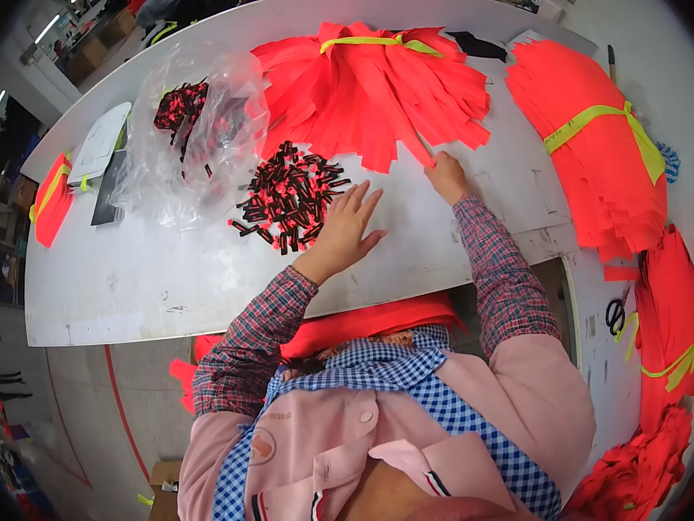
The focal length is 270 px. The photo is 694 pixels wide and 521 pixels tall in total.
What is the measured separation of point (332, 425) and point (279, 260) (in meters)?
0.375

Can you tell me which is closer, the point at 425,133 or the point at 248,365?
the point at 248,365

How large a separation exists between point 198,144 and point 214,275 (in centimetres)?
32.0

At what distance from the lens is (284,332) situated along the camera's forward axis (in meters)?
0.368

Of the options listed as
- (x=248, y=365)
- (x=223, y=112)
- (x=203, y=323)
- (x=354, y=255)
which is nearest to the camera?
(x=248, y=365)

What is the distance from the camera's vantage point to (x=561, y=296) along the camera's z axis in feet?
1.794

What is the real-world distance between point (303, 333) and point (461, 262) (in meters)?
0.348

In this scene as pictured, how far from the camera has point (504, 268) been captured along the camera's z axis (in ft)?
1.103

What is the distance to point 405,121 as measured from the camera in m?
0.554

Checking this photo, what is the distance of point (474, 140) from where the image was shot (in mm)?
564

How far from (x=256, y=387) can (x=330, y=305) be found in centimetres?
22.7

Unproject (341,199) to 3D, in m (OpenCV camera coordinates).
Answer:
(-0.010, -0.099, 0.426)

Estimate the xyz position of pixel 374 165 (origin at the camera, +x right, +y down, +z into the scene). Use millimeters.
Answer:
(60, -208, 554)

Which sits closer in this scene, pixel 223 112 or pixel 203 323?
pixel 203 323

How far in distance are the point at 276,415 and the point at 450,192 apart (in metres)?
0.434

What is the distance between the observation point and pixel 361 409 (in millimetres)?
220

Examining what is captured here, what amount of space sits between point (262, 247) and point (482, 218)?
1.377 ft

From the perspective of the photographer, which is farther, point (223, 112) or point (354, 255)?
point (223, 112)

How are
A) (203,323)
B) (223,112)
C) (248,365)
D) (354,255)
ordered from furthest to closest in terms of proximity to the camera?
(223,112) → (203,323) → (354,255) → (248,365)

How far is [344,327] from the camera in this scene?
0.517 meters

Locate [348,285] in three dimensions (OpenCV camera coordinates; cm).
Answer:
(0.3, 4.7, 51.4)

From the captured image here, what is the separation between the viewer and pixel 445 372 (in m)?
0.226

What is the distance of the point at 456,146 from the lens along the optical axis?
1.846 feet
